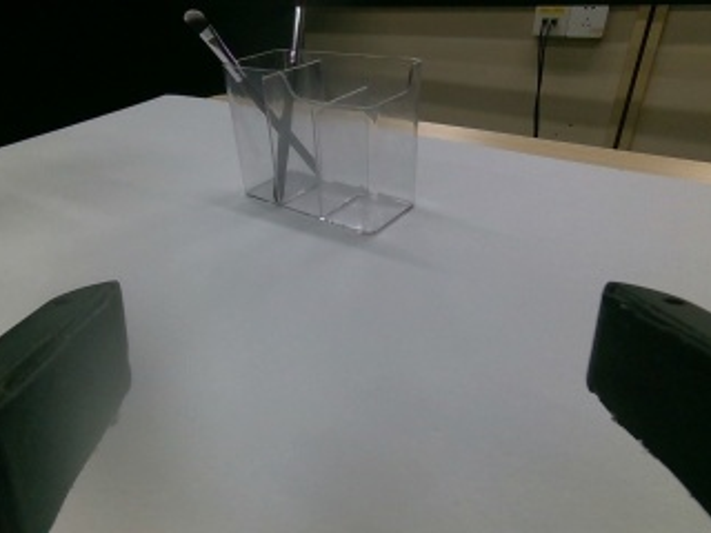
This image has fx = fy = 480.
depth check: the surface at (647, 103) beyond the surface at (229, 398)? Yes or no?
yes
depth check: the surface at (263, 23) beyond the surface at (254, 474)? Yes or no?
yes
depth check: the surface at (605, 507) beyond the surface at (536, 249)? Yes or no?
no
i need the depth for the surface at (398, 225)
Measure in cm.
33.2 cm
